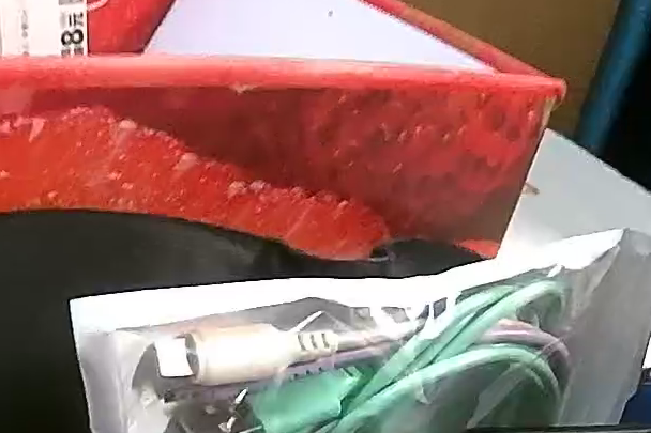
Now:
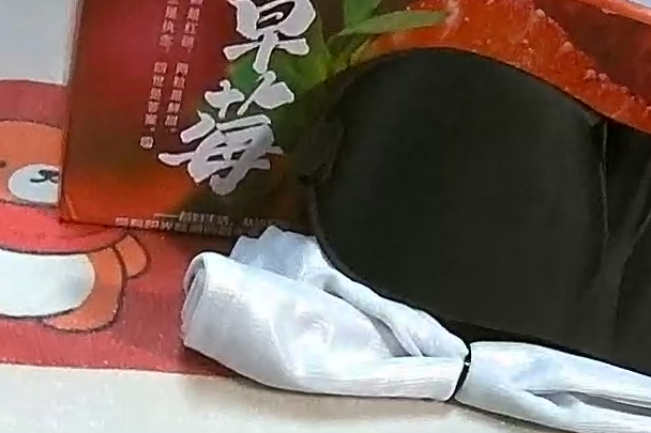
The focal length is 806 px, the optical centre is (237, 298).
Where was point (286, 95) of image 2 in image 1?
out of view
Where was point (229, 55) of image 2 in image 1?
out of view
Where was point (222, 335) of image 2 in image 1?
out of view
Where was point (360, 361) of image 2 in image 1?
out of view
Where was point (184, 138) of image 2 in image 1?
out of view
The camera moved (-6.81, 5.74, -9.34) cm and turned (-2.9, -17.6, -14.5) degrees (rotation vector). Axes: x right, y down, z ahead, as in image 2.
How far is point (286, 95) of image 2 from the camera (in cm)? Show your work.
In image 1: out of view, so can't triangulate
Depth by eye ≈ 27.0 cm
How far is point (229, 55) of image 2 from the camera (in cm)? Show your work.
In image 1: out of view, so can't triangulate
Depth by eye ≈ 25.6 cm
